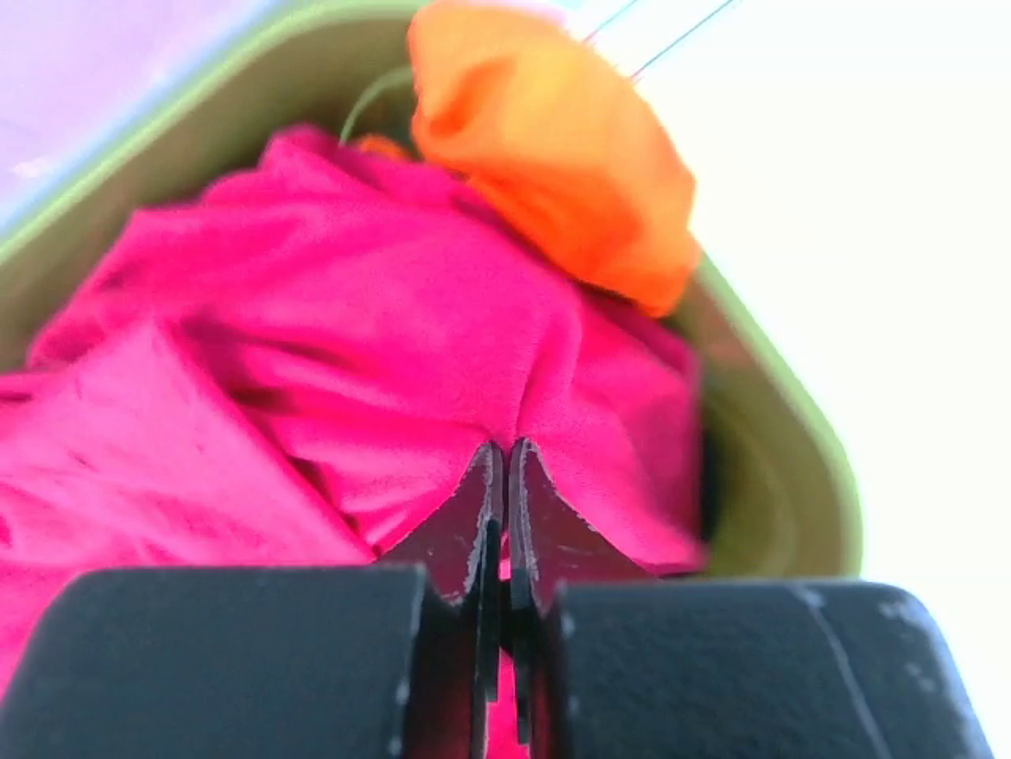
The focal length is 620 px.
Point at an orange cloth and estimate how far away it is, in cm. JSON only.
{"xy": [553, 151], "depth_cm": 17.6}
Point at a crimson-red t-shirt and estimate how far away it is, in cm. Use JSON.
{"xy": [302, 332], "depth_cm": 18.2}
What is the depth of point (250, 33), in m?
0.174
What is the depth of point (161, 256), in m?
0.192
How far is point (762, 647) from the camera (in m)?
0.031
